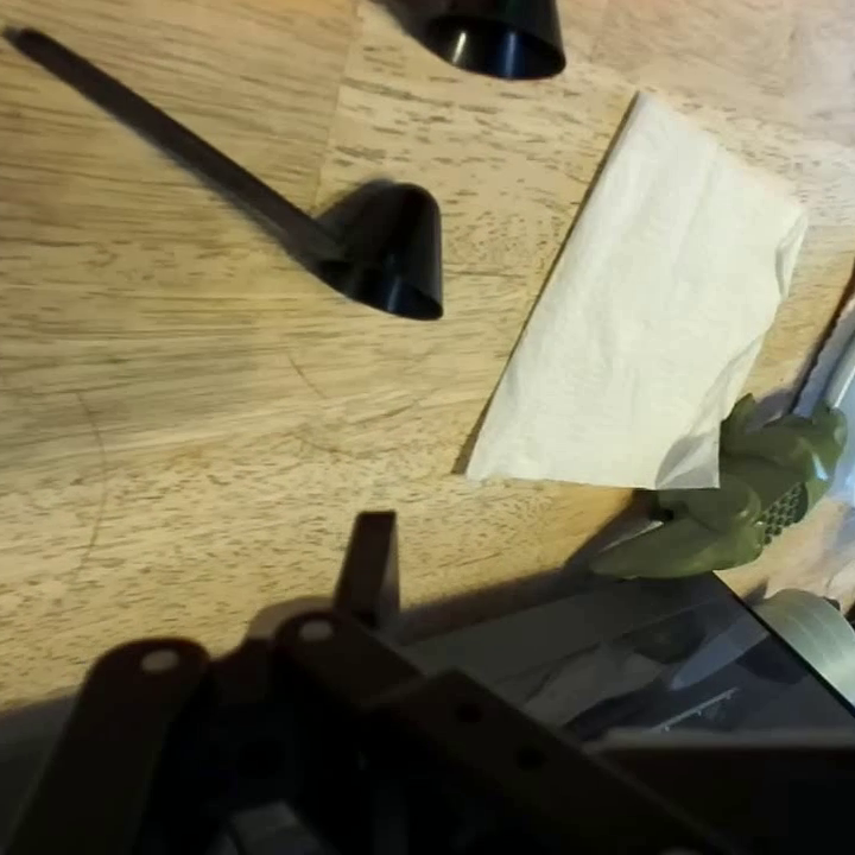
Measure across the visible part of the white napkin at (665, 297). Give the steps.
True size ≈ 14.1 cm
Endpoints: (587, 482), (727, 152)
Size in the image = √((727 - 587)² + (482 - 152)²) = 358 px
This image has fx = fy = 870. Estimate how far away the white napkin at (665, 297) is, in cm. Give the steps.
Distance = focal length · true size / size in the image = 870 · 14.1 / 358 = 34.3 cm
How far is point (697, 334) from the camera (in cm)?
37.0
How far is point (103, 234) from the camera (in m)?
0.186
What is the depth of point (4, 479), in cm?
20.1
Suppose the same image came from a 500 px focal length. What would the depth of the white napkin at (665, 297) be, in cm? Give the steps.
Distance = focal length · true size / size in the image = 500 · 14.1 / 358 = 19.7 cm
